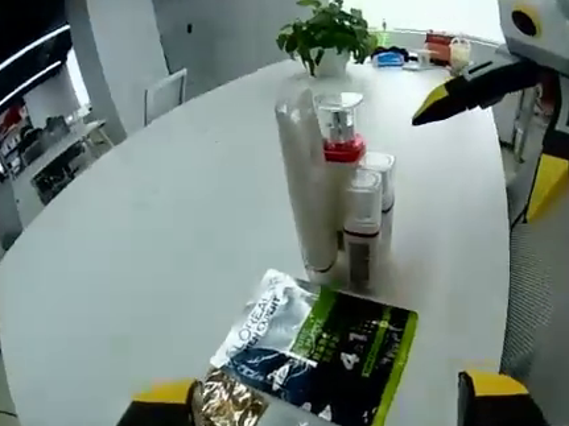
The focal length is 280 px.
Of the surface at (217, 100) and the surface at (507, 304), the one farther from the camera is the surface at (217, 100).
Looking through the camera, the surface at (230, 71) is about 281.6cm away.
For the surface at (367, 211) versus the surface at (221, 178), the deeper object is the surface at (221, 178).
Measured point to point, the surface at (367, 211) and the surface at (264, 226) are 18.8cm apart.
